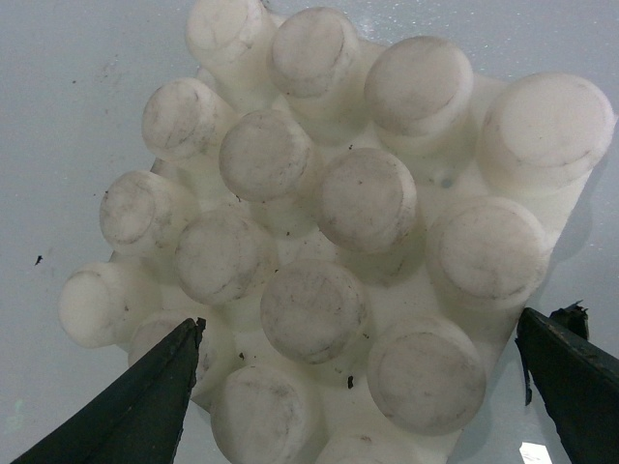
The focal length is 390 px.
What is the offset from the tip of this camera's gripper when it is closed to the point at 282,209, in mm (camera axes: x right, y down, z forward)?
(-15, -30, 4)

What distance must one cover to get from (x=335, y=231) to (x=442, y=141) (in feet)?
0.108

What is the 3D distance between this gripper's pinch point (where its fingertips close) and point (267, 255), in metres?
0.026

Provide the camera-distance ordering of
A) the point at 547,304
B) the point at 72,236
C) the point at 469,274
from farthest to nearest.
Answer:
1. the point at 72,236
2. the point at 547,304
3. the point at 469,274

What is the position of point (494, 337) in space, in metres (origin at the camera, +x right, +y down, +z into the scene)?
(0.043, 0.023, 0.088)

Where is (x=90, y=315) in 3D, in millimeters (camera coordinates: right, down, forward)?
(-63, 23, 110)

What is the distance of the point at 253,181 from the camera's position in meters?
0.100

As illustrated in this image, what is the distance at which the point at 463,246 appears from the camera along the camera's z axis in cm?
8.1

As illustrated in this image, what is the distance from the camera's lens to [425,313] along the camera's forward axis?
0.094m

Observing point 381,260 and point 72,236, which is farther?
point 72,236

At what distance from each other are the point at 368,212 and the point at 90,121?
143 millimetres

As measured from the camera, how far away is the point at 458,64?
0.084m

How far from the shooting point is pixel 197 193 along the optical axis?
0.387ft

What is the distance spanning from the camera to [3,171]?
0.181 metres

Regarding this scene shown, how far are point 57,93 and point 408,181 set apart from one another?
0.556 feet

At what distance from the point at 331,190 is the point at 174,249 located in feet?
0.168

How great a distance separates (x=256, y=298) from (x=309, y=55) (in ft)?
0.212

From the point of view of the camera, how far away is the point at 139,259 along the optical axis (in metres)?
0.116

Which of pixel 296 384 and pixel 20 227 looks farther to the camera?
pixel 20 227

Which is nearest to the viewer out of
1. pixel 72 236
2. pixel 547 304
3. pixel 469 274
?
pixel 469 274

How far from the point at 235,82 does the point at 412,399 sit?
96 millimetres

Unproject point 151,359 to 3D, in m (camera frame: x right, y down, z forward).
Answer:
(-0.034, 0.026, 0.082)

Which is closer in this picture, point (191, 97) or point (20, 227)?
point (191, 97)

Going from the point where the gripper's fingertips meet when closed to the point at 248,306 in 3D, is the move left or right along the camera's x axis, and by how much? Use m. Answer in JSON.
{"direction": "left", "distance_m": 0.025}

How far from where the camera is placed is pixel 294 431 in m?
0.089

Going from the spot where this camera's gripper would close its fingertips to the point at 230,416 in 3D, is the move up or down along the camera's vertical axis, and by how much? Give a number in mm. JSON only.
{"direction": "down", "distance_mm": 21}

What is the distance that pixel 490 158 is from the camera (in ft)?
0.280
